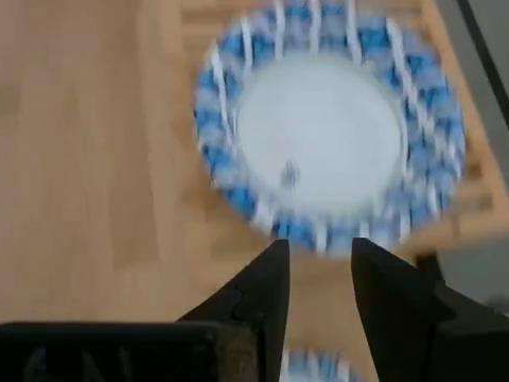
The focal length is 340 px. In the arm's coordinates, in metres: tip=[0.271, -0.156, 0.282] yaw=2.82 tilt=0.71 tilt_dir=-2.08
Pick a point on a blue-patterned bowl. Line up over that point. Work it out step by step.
Blue-patterned bowl: pixel (330, 122)
Spot straight below the gripper: (255, 294)
Error right in the image ≈ 0.035 m
Error up in the image ≈ 0.104 m
Image right, in the arm's axes = (cos(yaw), sin(yaw)) = (cos(2.82), sin(2.82)) = (-0.949, 0.316)
Image up, in the arm's axes = (-sin(yaw), cos(yaw)) = (-0.316, -0.949)
Move = error right × image right + error up × image up = 0.035 × (-0.949, 0.316) + 0.104 × (-0.316, -0.949) = (-0.066, -0.088) m
New position = tip + move = (0.271, -0.156) + (-0.066, -0.088) = (0.205, -0.244) m
Length of the move = √((-0.066)² + (-0.088)²) = 0.110 m
Lined up already (within 0.02 m)? 0.110 ≥ 0.02, so no
